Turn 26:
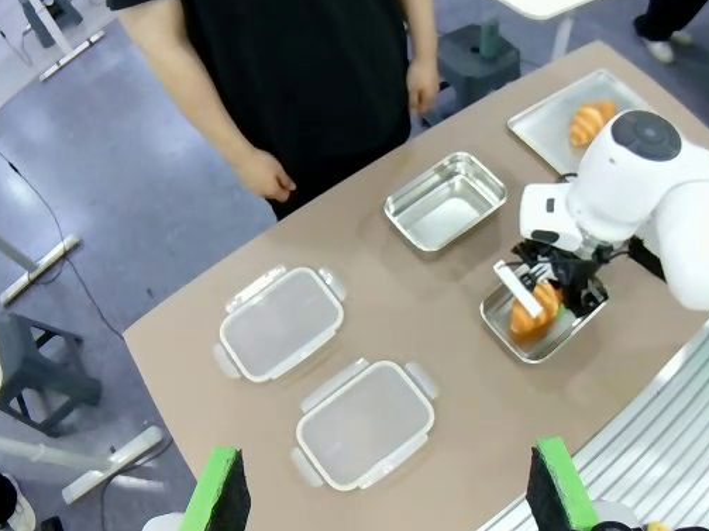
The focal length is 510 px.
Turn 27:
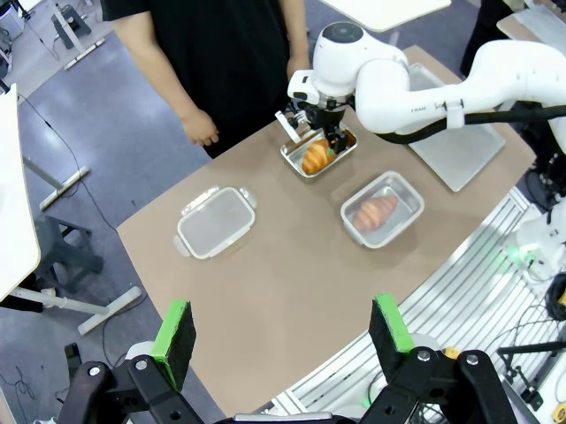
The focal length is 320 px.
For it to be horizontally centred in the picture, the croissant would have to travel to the left.
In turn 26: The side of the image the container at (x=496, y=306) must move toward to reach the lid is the left.
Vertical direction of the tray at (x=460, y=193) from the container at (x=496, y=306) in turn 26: up
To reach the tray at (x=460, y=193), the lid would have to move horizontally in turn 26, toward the right.
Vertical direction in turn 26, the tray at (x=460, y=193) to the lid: down.
